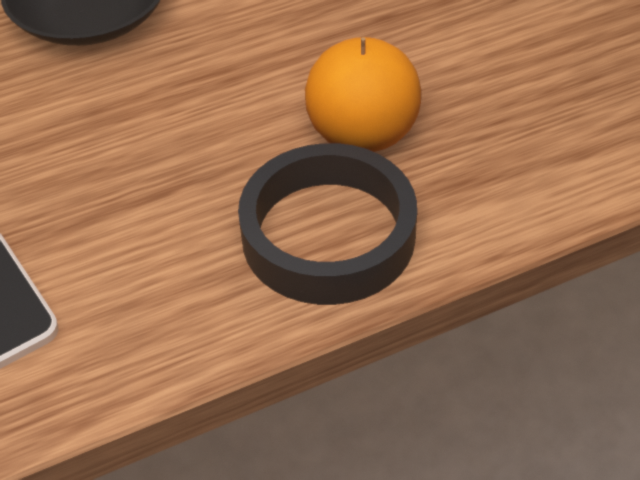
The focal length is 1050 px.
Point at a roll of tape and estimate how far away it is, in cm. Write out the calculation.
Pixel: (320, 172)
Edge pixels: (240, 224), (416, 224)
Size in the image = 416 - 240 = 176 px
Physical size ≈ 9.2 cm
Depth = focal length * physical size / size in the image = 1050 * 9.2 / 176 = 54.9 cm
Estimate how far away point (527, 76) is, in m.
0.655
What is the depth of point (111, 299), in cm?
55.1
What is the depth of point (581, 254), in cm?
57.1
